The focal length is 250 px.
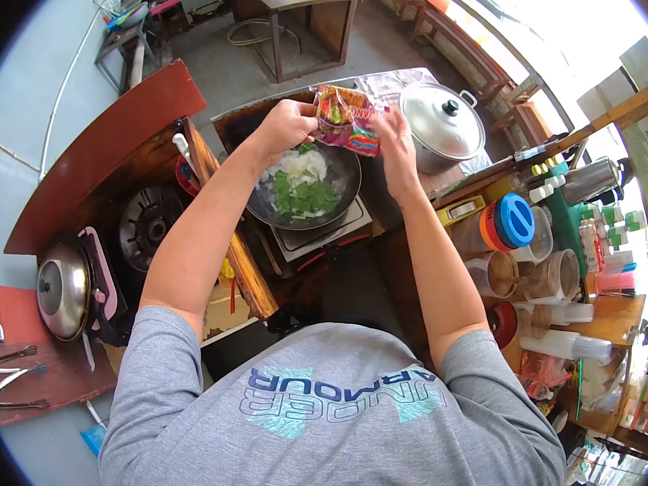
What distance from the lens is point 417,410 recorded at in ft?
0.623

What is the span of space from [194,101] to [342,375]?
0.688 meters

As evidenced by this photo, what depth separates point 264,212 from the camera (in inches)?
24.65

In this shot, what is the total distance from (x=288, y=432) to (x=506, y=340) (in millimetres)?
815

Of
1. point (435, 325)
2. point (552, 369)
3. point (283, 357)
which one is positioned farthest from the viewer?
point (552, 369)

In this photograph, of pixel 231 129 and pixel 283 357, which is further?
pixel 231 129

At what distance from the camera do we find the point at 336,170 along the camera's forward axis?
67.1cm

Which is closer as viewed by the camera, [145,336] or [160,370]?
[160,370]

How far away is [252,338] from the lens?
39.73 inches

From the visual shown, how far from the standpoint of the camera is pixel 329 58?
1.805m

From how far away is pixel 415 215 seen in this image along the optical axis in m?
0.352

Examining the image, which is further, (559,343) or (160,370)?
(559,343)

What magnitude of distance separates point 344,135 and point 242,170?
0.530 ft

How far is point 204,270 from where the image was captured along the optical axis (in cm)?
29.2

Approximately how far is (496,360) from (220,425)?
1.042 feet

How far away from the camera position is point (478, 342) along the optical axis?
10.54 inches

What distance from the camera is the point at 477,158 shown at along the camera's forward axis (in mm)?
860

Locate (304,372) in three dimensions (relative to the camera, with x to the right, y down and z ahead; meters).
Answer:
(-0.026, 0.159, 0.277)

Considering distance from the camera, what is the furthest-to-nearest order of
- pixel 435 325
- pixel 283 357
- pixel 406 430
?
1. pixel 435 325
2. pixel 283 357
3. pixel 406 430

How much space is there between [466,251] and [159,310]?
30.44 inches

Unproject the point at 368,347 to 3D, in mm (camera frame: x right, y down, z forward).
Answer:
(68, 161, 358)

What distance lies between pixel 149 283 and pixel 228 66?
87.65 inches

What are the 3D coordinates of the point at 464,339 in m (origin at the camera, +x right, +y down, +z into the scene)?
(0.191, 0.133, 0.285)
